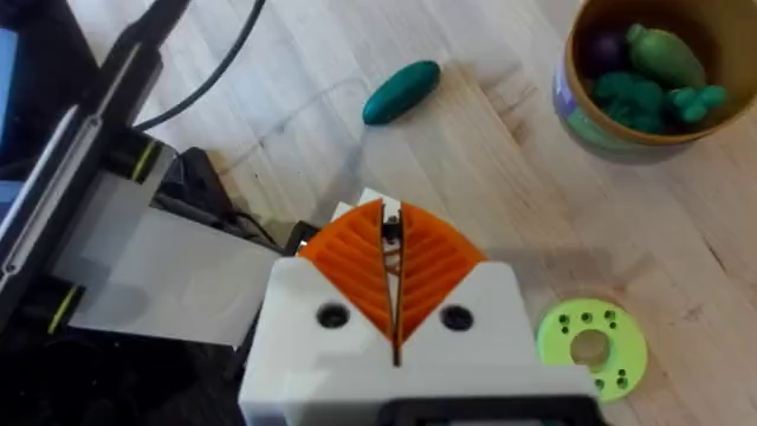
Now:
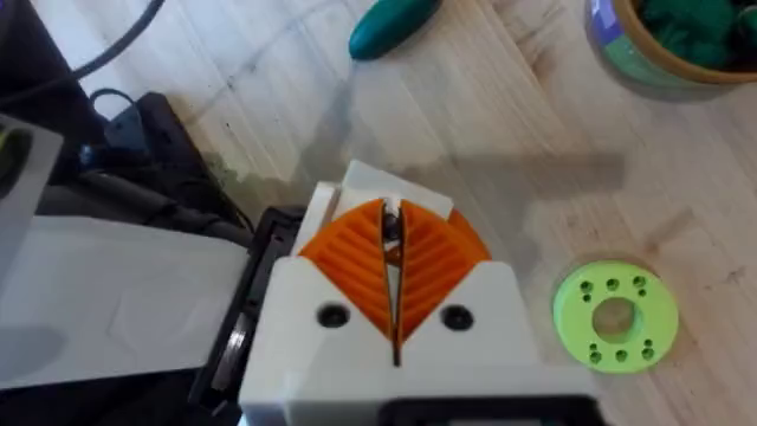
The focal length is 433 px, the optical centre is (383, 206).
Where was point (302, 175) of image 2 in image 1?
[316, 219]
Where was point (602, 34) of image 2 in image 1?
[564, 108]
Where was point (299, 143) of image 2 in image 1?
[317, 193]
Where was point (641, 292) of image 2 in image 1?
[612, 325]
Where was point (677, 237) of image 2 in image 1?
[641, 278]
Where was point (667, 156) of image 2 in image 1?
[627, 208]
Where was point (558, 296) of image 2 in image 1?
[540, 329]
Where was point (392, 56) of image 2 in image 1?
[397, 123]
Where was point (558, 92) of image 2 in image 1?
[534, 155]
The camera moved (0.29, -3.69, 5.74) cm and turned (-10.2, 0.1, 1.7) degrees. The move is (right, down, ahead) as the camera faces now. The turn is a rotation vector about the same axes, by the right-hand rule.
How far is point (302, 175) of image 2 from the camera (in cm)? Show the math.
In image 1: (316, 219)
Lens distortion: small
Corrected for the turn = (316, 219) rotated by (10.2, -0.1, -1.7) degrees = (314, 143)
Shift in y = 143 - 175 = -32 px
Pixels from centre = 143 - 206 = -63 px
Depth = (focal length * move down - pixels from centre * move ahead) / shift = (433 * (-3.69) - (-63) * 5.74) / (-32) = (-1597.77 - (-361.62)) / (-32) = -1236.15 / (-32) = 38.6 cm
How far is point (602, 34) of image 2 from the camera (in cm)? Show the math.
In image 1: (564, 108)
Lens distortion: small
Corrected for the turn = (564, 108) rotated by (10.2, -0.1, -1.7) degrees = (570, 17)
Shift in x = 570 - 602 = -32 px
Pixels from centre = 570 - 383 = 187 px
Depth = (focal length * move right - pixels from centre * move ahead) / shift = (433 * 0.29 - 187 * 5.74) / (-32) = (125.57 - 1073.38) / (-32) = -947.81 / (-32) = 29.6 cm
